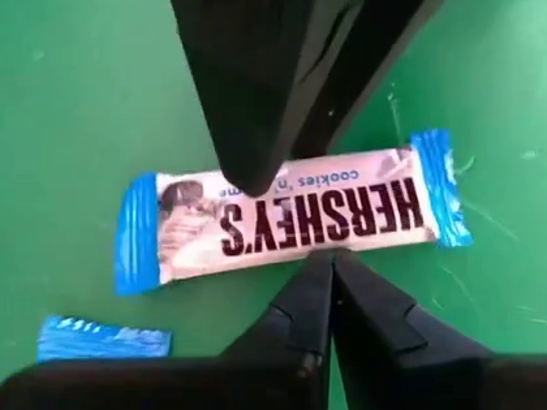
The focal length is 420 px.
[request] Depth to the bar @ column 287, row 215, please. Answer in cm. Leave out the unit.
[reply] 12
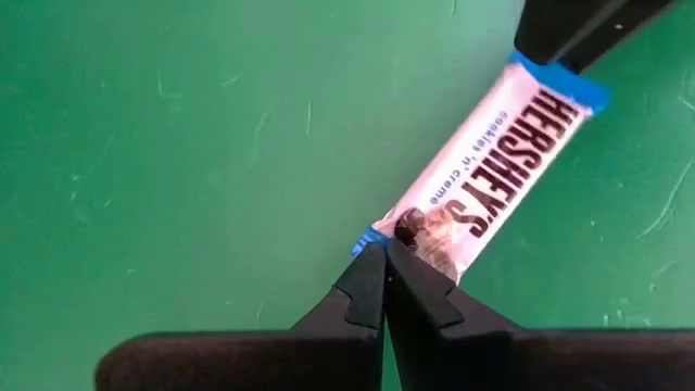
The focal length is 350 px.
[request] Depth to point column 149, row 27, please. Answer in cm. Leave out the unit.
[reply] 15
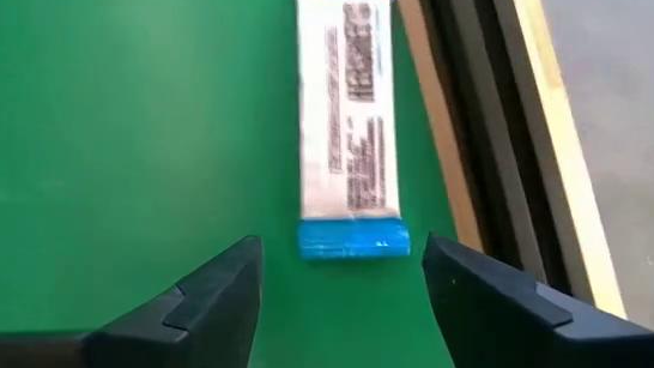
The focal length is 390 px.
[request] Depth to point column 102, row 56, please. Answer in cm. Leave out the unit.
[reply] 12
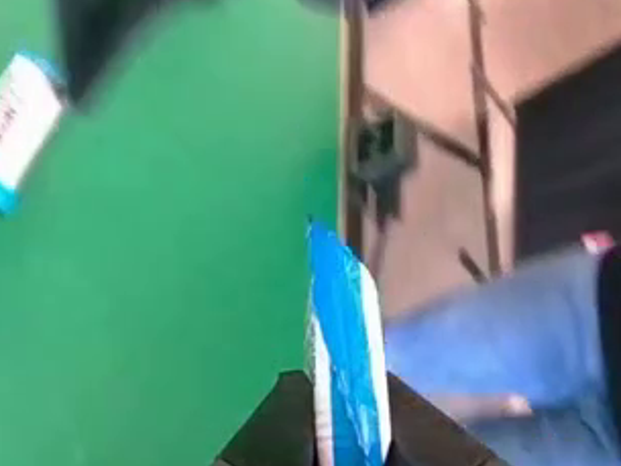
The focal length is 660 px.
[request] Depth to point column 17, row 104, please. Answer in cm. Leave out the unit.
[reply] 35
